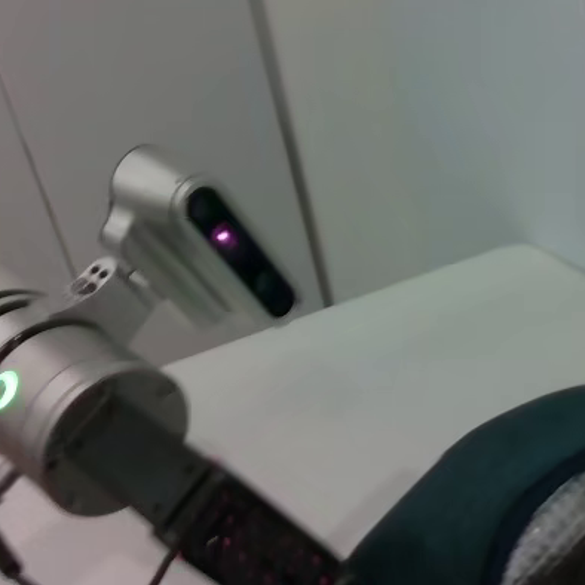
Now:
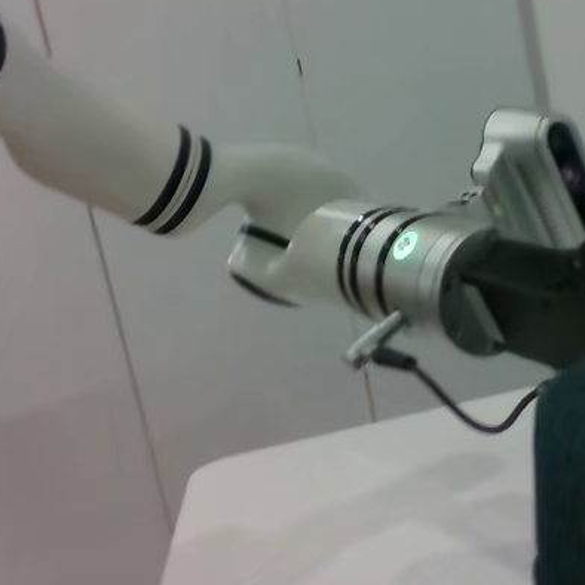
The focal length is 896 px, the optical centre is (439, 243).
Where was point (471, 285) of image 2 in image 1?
[89, 455]
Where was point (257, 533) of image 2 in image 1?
out of view
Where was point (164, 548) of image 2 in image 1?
out of view
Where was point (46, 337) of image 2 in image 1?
out of view
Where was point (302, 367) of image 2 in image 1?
out of view
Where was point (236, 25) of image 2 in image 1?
out of view
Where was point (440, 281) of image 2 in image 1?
[48, 458]
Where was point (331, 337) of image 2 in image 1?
[22, 218]
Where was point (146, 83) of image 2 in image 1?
out of view
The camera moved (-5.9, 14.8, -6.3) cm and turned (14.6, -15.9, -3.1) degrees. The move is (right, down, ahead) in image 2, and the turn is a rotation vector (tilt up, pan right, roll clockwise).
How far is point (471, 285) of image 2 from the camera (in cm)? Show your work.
In image 1: (89, 455)
Lens distortion: small
With the camera's turn undone = (89, 455) rotated by (-14.6, 15.9, 3.1) degrees = (319, 679)
Shift in y = 679 - 285 = 394 px
Pixels from centre = 679 - 243 = 436 px
Depth = (focal length * move down - pixels from centre * move ahead) / shift = (896 * 14.8 - 436 * (-6.3)) / 394 = (13260.8 - (-2746.8)) / 394 = 16007.6 / 394 = 40.6 cm
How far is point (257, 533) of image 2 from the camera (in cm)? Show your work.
In image 1: out of view, so can't triangulate
Depth: about 60.1 cm
